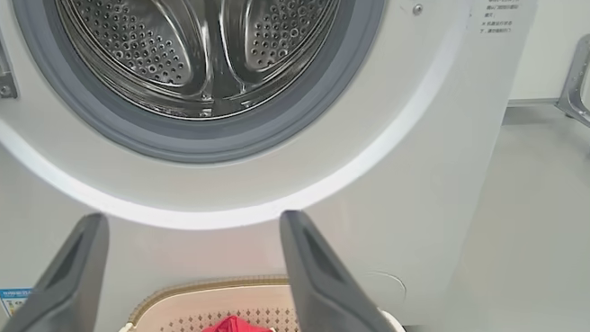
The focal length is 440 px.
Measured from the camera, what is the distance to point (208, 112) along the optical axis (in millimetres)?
428

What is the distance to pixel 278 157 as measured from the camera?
463mm

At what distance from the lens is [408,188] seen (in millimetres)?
504

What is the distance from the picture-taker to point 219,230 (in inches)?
19.18

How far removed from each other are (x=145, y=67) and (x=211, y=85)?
2.71 inches

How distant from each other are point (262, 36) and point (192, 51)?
0.07 meters

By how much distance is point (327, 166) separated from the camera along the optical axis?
473 millimetres

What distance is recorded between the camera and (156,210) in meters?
0.46

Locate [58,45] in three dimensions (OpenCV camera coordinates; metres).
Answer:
(-0.212, -0.111, 0.366)

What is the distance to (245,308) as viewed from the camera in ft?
1.74

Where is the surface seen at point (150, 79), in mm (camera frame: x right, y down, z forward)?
(-140, -86, 417)

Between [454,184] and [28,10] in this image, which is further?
[454,184]

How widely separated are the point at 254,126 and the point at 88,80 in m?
0.17

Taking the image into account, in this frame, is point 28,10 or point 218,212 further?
point 218,212

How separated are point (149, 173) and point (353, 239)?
0.24 meters

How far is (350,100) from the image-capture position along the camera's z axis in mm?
448

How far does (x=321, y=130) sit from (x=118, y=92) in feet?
0.67

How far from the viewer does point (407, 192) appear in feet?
1.67

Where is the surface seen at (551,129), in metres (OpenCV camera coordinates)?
(0.595, -0.086, 1.197)

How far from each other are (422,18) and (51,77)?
0.34 metres

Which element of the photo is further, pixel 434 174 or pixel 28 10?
pixel 434 174
